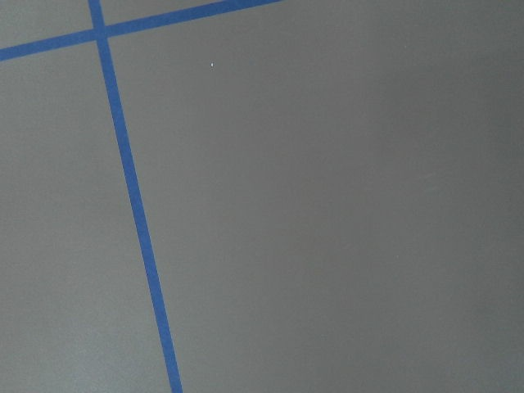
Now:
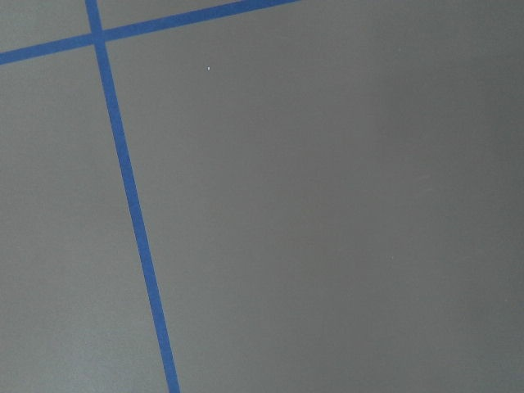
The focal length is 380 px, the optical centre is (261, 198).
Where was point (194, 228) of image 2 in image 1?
[197, 226]
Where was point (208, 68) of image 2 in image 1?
[211, 64]
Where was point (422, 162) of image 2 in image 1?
[428, 160]
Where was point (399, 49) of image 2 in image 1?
[405, 45]
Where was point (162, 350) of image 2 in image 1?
[164, 349]
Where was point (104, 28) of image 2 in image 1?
[106, 23]
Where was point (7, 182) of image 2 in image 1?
[9, 179]
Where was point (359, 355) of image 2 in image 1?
[363, 355]
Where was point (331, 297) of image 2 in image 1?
[335, 296]
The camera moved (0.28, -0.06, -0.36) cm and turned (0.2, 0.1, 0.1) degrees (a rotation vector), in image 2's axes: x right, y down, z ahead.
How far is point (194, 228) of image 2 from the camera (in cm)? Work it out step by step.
In image 1: (197, 226)
Lens distortion: small
Corrected for the turn = (197, 226) rotated by (-0.2, -0.1, -0.1) degrees = (196, 227)
Parallax in x = 196 - 194 = 2 px, too small to triangulate
Depth: about 34.4 cm
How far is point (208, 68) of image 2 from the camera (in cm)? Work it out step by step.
In image 1: (211, 64)
Lens distortion: small
Corrected for the turn = (211, 64) rotated by (-0.2, -0.1, -0.1) degrees = (210, 66)
Parallax in x = 210 - 208 = 2 px, too small to triangulate
Depth: about 33.4 cm
